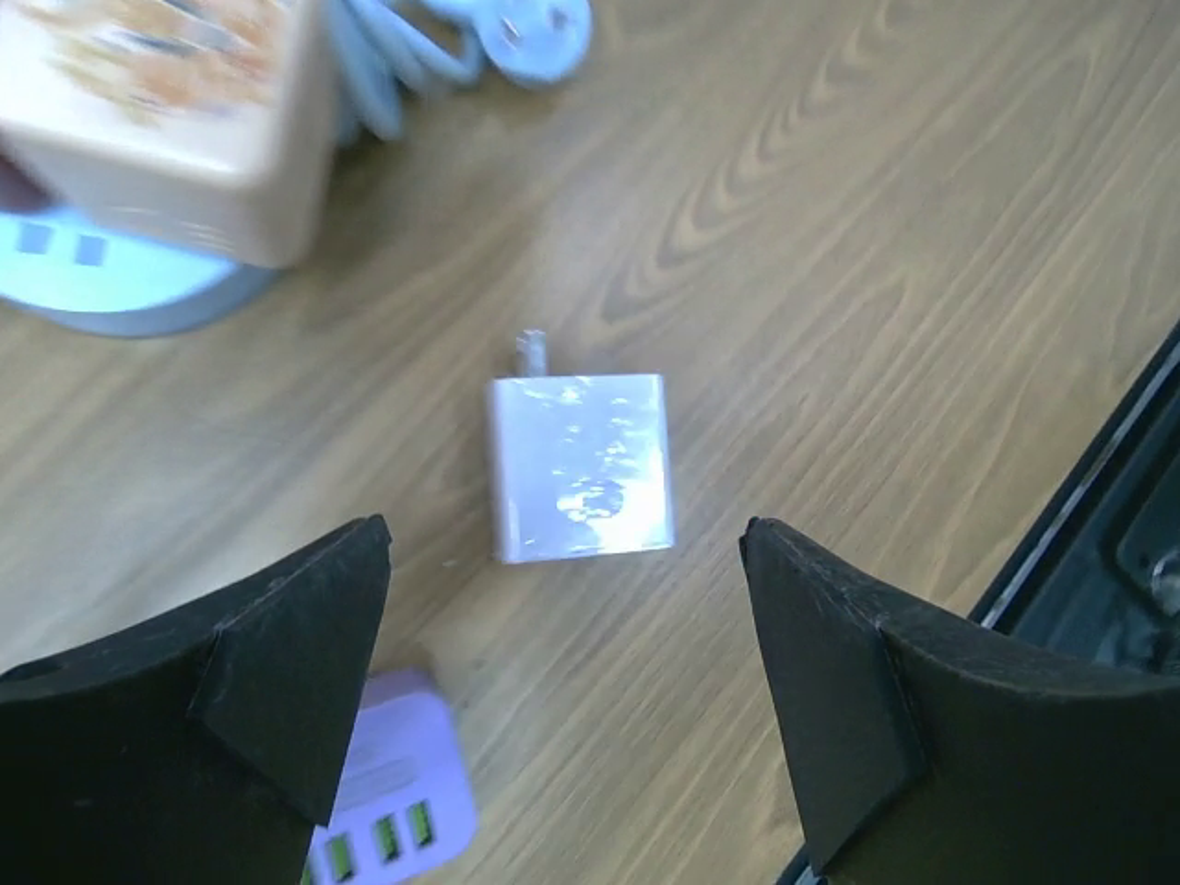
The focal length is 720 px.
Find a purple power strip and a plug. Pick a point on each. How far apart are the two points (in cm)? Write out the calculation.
Purple power strip: at (402, 815), depth ≈ 19.6 cm
Plug: at (576, 441), depth ≈ 21.8 cm
Offset in the image plane ≈ 11.3 cm
Depth offset = 21.8 - 19.6 = 2.2 cm
Total distance = √(offset in the image plane² + depth offset²) = √(11.3² + 2.2²) = 11.5 cm
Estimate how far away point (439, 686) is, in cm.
23.1
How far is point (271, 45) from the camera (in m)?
0.14
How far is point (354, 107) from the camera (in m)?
0.20
